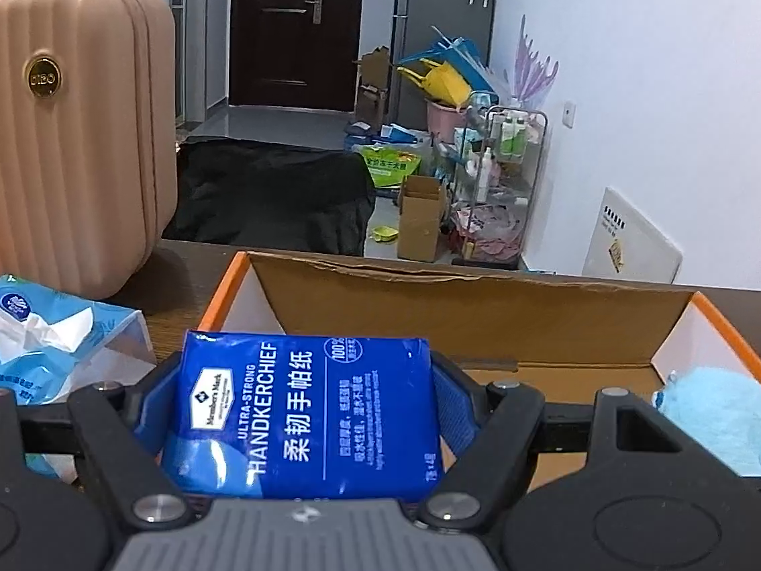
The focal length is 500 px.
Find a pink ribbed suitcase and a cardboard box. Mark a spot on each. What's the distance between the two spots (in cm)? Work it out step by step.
Pink ribbed suitcase: at (7, 121), depth ≈ 28.2 cm
Cardboard box: at (424, 200), depth ≈ 197.9 cm
Gap across the image ≈ 66.7 cm
Depth gap = 197.9 - 28.2 = 169.7 cm
Straight-line distance = √(gap across the image² + depth gap²) = √(66.7² + 169.7²) = 182.3 cm
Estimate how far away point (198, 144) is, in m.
1.17
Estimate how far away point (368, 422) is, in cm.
11.6
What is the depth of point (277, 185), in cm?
112.5
